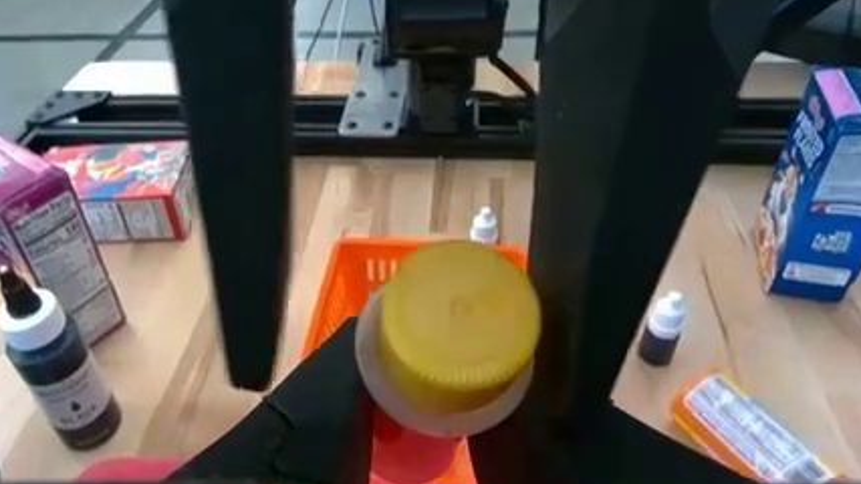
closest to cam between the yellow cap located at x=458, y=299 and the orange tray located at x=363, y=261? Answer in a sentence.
Of the orange tray located at x=363, y=261 and the yellow cap located at x=458, y=299, the one nearer the lens is the yellow cap.
